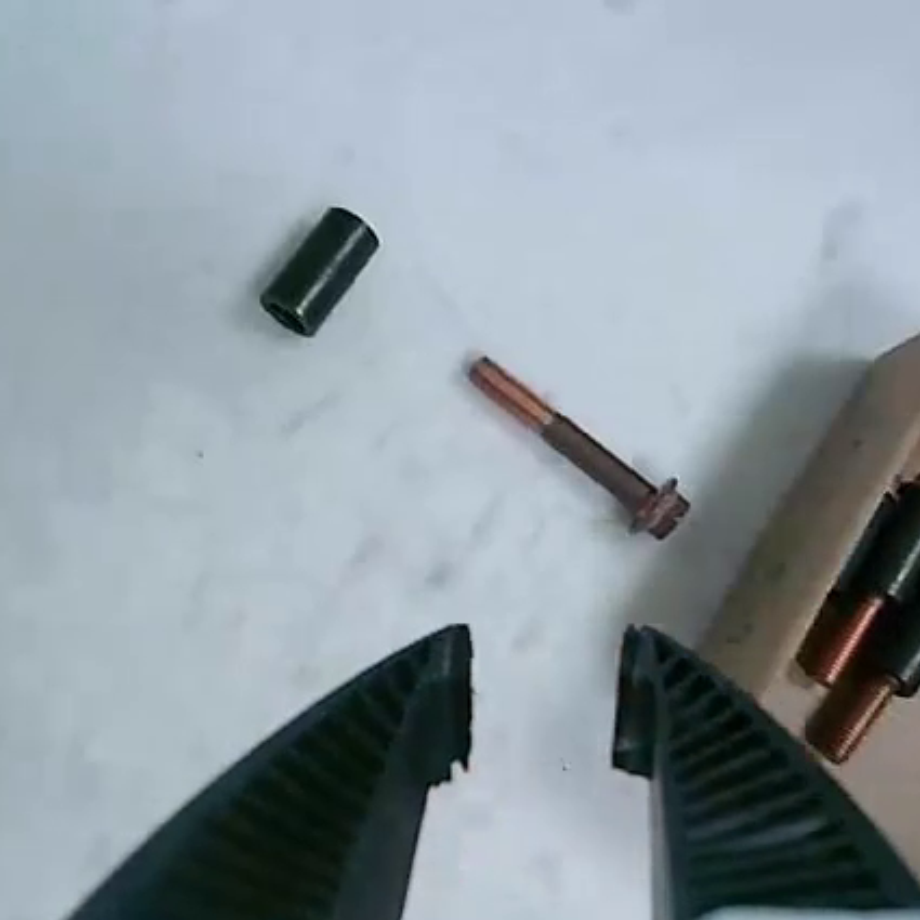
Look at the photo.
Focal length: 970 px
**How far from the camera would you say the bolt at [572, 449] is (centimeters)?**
about 28.4 centimeters

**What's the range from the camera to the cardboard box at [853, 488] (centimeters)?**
about 26.5 centimeters

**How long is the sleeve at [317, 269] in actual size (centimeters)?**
about 3.7 centimeters

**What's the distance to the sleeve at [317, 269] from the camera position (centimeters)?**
about 26.9 centimeters

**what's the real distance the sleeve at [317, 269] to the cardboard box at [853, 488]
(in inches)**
about 6.2 inches

